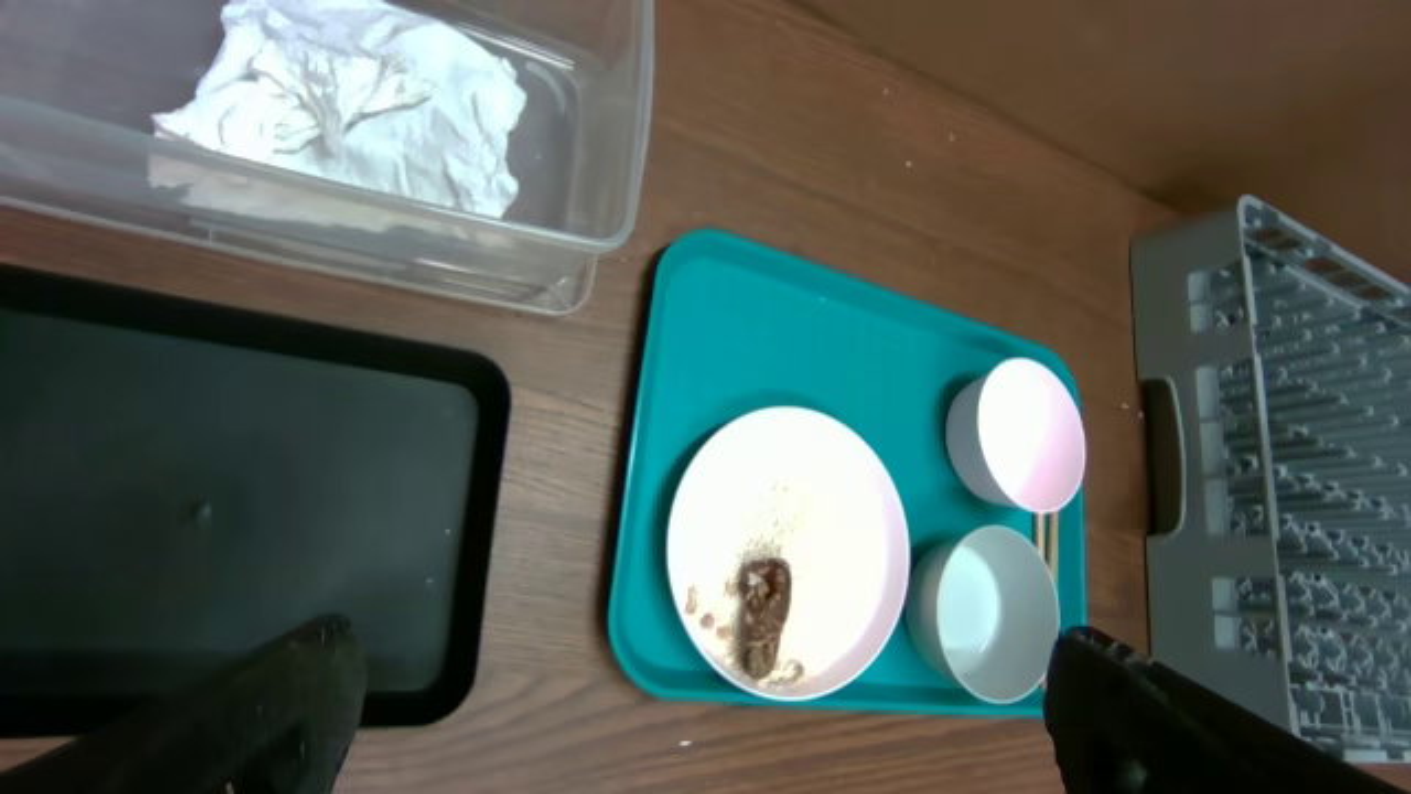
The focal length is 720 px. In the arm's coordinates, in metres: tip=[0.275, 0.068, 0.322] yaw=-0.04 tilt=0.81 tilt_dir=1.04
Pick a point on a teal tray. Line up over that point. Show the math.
Teal tray: at (777, 331)
Going straight down, the gripper lands at: (428, 587)
Error right in the picture ≈ 0.220 m
Error up in the picture ≈ 0.179 m
Picture right, in the arm's axes = (cos(yaw), sin(yaw)) = (cos(-0.04), sin(-0.04)) = (0.999, -0.040)
Picture up, in the arm's axes = (-sin(yaw), cos(yaw)) = (0.040, 0.999)
Move = error right × picture right + error up × picture up = 0.220 × (0.999, -0.040) + 0.179 × (0.040, 0.999) = (0.227, 0.170) m
Goal = tip + move = (0.275, 0.068) + (0.227, 0.170) = (0.502, 0.238) m
Distance to move = √(0.227² + 0.170²) = 0.284 m
Lined up already (within 0.02 m)? 0.284 ≥ 0.02, so no
